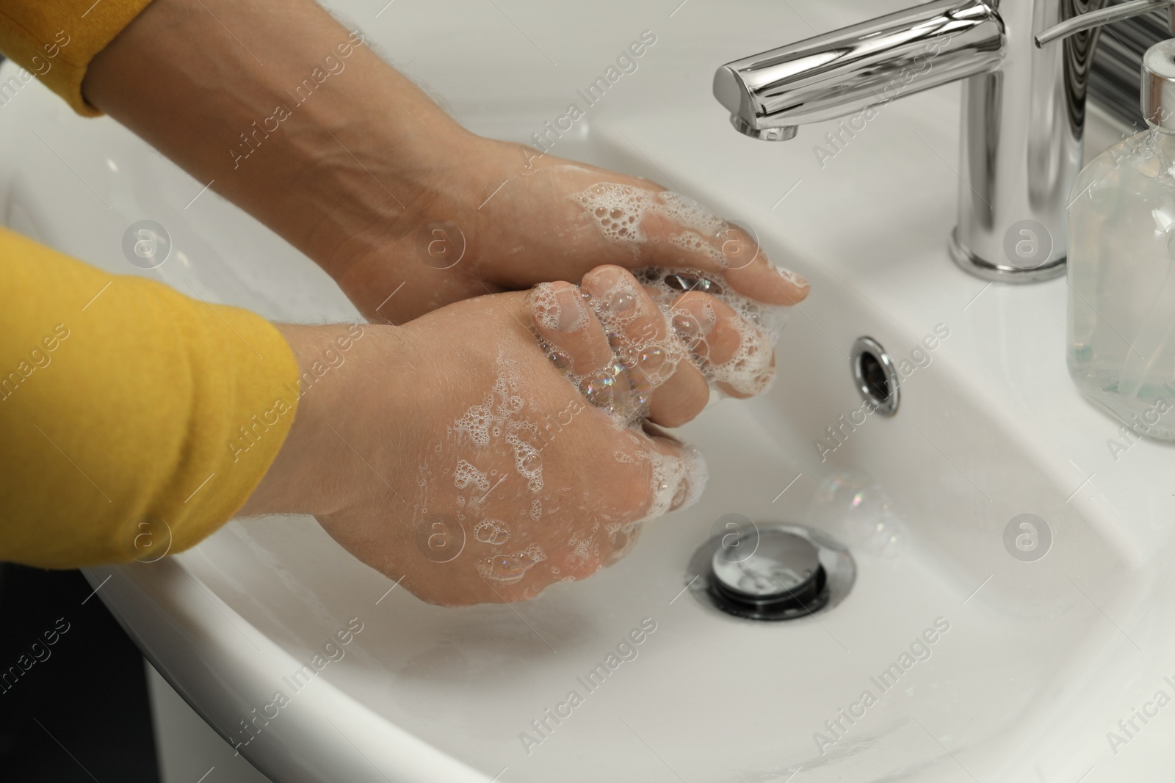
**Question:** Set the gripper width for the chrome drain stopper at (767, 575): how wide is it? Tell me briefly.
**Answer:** Around 0.041 meters, I'd say.

